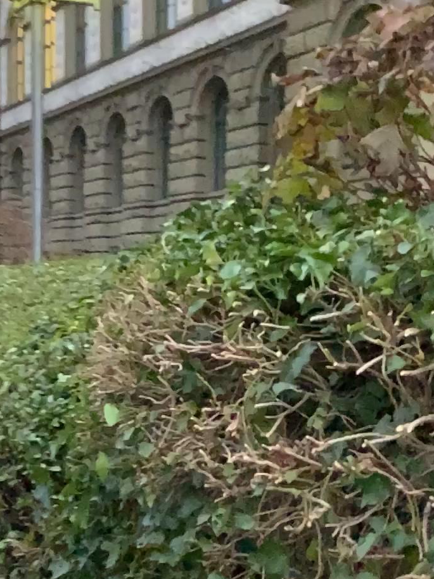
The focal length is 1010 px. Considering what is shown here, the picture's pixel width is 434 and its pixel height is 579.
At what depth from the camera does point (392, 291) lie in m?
2.04

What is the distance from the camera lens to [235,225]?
290cm

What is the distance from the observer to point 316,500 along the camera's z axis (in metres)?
2.12

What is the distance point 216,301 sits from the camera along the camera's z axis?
2.67 metres

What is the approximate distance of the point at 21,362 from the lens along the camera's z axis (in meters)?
4.27

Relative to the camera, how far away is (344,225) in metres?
2.46

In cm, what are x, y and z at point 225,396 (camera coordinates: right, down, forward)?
(2, 28, 262)

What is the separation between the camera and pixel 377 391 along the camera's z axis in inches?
84.5

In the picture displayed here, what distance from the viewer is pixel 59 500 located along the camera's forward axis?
2994 millimetres

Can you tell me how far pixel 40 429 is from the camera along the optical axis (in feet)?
12.2
